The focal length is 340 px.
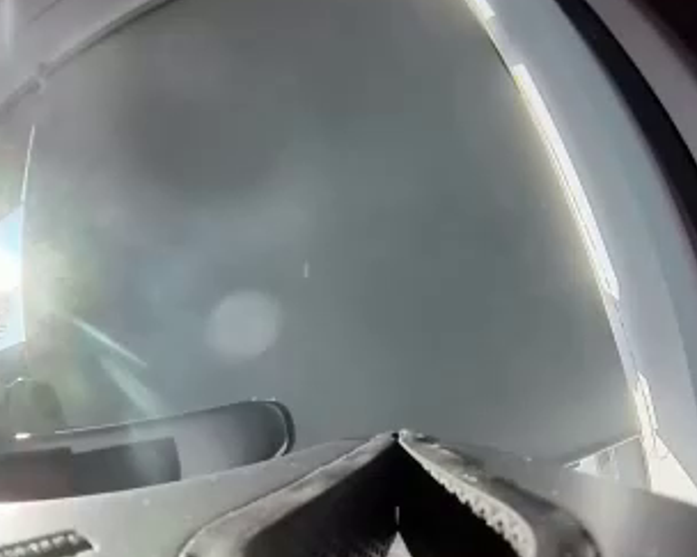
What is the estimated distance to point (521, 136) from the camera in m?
0.834

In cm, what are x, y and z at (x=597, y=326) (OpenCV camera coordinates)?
(62.6, 13.1, 74.1)

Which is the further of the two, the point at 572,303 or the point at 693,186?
the point at 572,303

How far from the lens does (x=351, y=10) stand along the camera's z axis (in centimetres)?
98.7

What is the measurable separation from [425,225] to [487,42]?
25.20 inches

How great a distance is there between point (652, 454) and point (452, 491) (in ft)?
3.122

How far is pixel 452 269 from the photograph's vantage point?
0.835 meters

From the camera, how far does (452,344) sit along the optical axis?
81.9cm

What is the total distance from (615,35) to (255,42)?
1.074 metres

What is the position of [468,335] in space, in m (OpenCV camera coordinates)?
(0.293, 0.144, 0.813)

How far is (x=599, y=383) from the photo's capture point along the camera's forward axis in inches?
28.59

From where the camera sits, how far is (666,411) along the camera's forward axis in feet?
1.755

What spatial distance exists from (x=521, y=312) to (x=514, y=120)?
540 mm

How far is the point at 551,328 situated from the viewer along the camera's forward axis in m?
0.770

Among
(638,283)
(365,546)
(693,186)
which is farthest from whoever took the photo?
(638,283)

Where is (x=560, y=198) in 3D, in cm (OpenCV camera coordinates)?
(55.7, -21.2, 79.4)

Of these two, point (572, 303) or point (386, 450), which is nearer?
point (386, 450)

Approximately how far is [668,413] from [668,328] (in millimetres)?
207

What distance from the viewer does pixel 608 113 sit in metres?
0.532

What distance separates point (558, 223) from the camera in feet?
2.591

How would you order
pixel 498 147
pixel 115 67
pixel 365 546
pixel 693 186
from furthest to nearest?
pixel 115 67 → pixel 498 147 → pixel 693 186 → pixel 365 546

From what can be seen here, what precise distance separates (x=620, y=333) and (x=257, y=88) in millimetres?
1250
